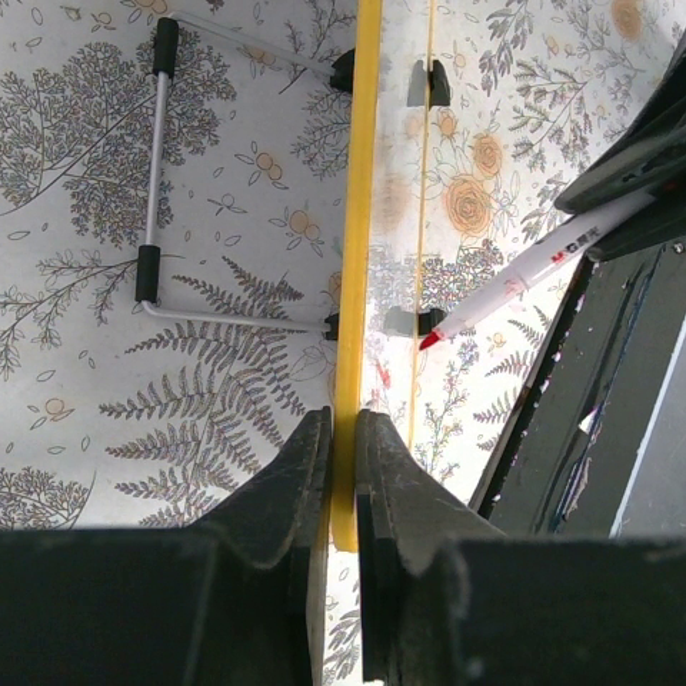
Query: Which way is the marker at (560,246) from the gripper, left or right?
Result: Right
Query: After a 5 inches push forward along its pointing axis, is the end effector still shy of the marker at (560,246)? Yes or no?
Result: No
